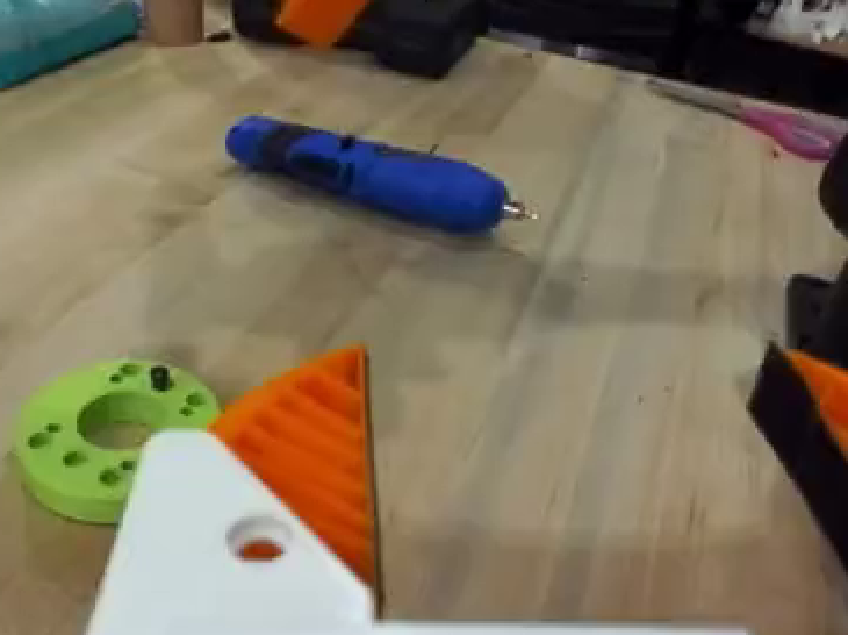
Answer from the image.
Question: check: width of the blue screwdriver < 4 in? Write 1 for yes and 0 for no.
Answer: 1

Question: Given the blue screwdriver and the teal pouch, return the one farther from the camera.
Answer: the teal pouch

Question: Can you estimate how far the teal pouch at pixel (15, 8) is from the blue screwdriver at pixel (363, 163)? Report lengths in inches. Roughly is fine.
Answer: about 13 in

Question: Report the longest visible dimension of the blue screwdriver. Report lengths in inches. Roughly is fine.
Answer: about 9 in

